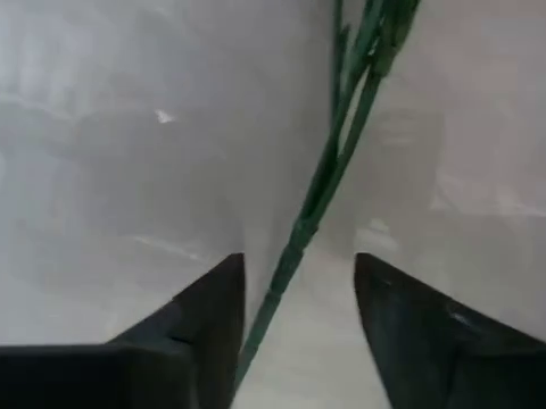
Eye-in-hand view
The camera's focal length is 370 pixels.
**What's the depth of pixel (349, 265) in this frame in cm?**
11.1

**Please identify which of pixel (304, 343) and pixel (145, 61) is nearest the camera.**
pixel (145, 61)

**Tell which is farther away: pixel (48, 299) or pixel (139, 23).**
pixel (48, 299)

